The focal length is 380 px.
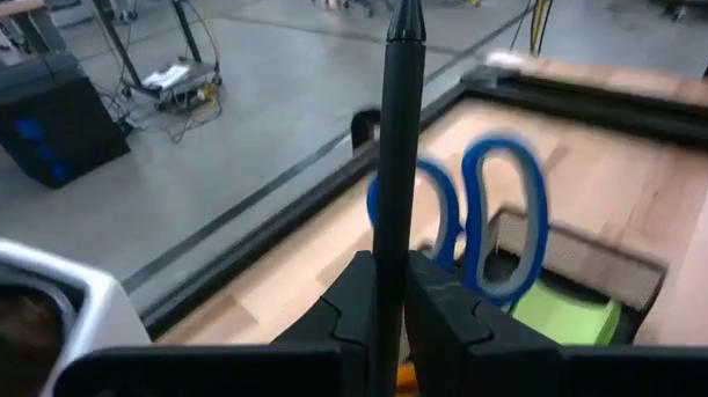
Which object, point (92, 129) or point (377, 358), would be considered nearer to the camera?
point (377, 358)

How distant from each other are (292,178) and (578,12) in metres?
3.023

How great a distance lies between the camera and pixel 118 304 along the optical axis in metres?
0.147

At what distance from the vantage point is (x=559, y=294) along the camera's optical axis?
26.4 cm

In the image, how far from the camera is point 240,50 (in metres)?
3.413

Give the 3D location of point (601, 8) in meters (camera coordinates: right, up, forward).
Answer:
(2.130, 1.632, 3.197)

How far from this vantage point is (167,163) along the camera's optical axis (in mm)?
2056

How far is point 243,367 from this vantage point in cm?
3.4

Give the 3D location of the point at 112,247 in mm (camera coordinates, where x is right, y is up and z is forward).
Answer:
(-1026, -208, 1586)

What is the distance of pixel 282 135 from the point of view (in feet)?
6.994

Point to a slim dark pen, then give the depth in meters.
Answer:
(393, 164), 0.099 meters

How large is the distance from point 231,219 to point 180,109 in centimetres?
136.8

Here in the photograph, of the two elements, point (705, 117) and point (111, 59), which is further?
point (111, 59)

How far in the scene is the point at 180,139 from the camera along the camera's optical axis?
7.383ft

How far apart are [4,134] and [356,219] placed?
219.1 centimetres

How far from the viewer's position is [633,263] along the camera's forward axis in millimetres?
233

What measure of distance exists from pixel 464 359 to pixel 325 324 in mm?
24

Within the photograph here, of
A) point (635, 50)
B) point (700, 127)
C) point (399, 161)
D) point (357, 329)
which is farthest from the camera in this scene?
point (635, 50)
